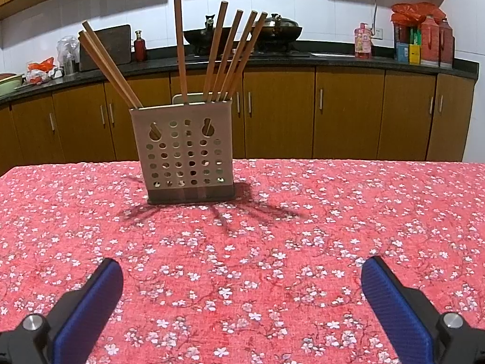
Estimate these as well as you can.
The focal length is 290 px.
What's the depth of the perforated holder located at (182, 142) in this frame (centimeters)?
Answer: The perforated holder located at (182, 142) sits about 37.2 cm away.
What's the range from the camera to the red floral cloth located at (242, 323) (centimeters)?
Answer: The depth is 22.8 cm.
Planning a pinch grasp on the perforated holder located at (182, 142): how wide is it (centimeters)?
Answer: 12.8 cm, roughly.
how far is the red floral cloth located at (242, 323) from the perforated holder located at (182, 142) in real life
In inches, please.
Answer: Around 9.4 in, point to point.
